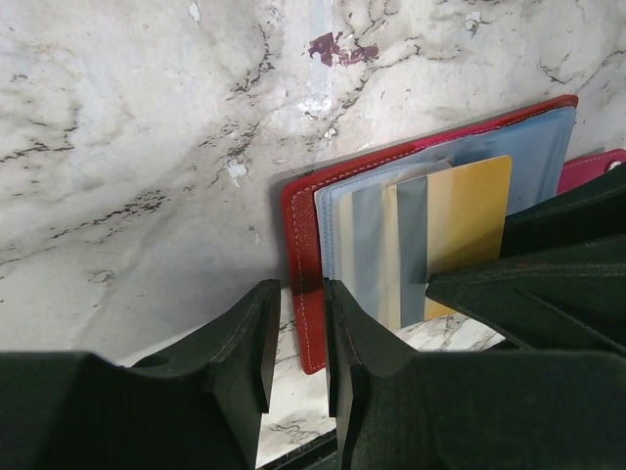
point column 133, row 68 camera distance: 4 in
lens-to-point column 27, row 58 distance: 3 in
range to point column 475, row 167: 6 in
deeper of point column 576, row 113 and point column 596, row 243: point column 576, row 113
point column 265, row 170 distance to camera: 5 in
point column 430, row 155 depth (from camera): 6 in
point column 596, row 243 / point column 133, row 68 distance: 6 in
